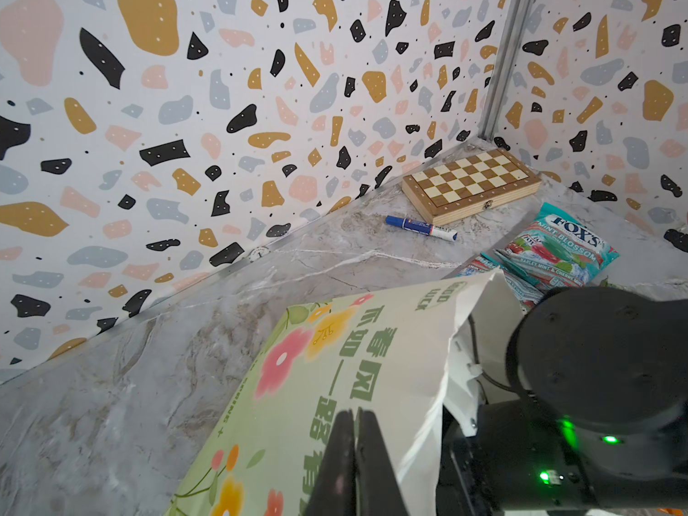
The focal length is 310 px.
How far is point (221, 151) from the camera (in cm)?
43.7
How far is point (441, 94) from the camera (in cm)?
62.9
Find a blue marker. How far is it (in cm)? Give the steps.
Position in the image: (416, 226)
Edge pixels: (385, 218), (456, 237)
Span in pixels = √((456 − 385)² + (237 − 218)²) = 73 px
Real span ≈ 13.0 cm
Depth = focal length × real span / span in pixels = 310 × 13.0 / 73 = 55.2 cm
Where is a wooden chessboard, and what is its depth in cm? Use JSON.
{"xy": [449, 192], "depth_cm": 58.0}
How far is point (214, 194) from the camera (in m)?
0.468
